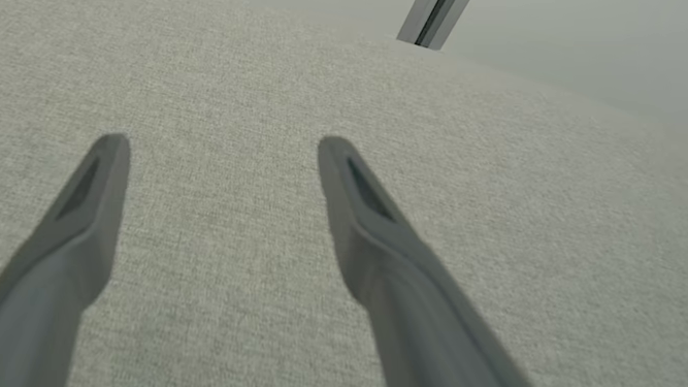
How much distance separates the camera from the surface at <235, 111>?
25.6 cm.
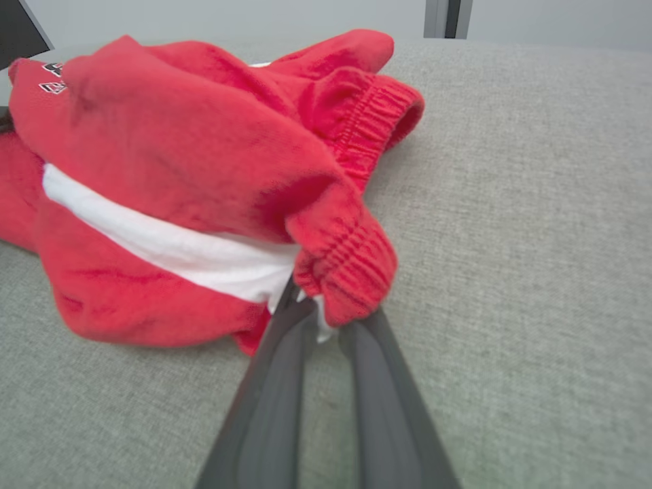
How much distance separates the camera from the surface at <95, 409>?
10.8 cm.
